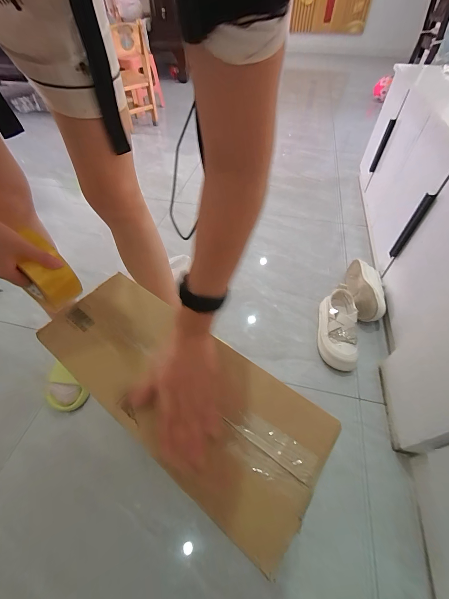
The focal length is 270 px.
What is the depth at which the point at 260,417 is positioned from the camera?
32.3cm

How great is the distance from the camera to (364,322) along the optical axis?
0.884 metres

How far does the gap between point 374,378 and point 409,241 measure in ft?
1.304

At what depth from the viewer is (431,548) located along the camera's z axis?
1.684 feet

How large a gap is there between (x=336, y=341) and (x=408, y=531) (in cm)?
41.7

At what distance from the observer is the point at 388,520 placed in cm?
55.5

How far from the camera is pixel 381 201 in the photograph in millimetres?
1034

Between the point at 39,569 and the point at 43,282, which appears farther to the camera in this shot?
the point at 39,569

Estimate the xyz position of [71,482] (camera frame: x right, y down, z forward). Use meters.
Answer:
(-0.346, 0.413, 0.600)

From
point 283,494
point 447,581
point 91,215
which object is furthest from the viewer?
point 91,215

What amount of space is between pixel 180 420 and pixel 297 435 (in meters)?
0.136

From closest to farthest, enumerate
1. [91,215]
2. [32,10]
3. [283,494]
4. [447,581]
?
[283,494]
[32,10]
[447,581]
[91,215]

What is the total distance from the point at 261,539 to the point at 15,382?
2.931ft

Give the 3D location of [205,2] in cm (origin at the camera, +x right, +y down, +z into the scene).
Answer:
(-1.1, -17.1, 15.3)

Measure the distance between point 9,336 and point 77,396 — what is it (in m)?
0.446

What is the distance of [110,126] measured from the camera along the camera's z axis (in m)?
0.417

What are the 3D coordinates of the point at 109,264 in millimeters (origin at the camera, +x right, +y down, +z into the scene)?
(-789, -242, 1820)

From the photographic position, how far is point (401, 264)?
772 mm

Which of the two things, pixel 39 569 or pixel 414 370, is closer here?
pixel 39 569

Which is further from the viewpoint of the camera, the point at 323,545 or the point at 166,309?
the point at 323,545

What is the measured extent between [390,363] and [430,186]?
48.0 centimetres

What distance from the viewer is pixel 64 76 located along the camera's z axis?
36.8 cm

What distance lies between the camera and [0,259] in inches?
15.78
